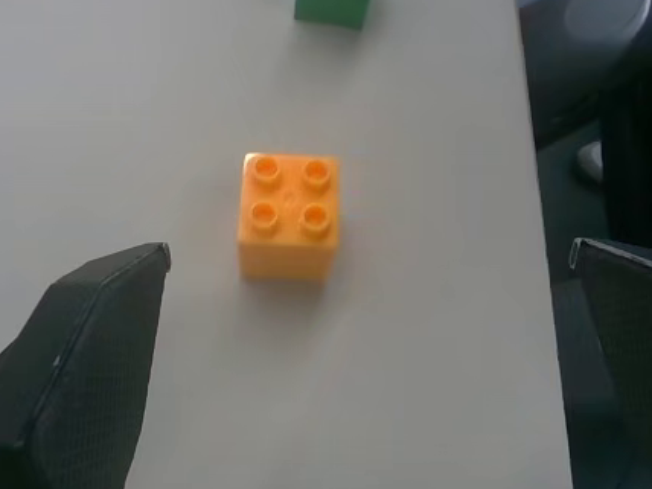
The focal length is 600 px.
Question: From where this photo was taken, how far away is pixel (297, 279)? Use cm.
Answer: 20.7 cm

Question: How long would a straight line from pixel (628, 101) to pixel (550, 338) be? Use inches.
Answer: 11.9 in

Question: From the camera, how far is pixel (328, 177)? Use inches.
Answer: 7.3 in

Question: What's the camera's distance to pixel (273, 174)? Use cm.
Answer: 18.4 cm

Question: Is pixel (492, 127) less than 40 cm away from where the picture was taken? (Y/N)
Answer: Y

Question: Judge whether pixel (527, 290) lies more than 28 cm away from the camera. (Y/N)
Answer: N

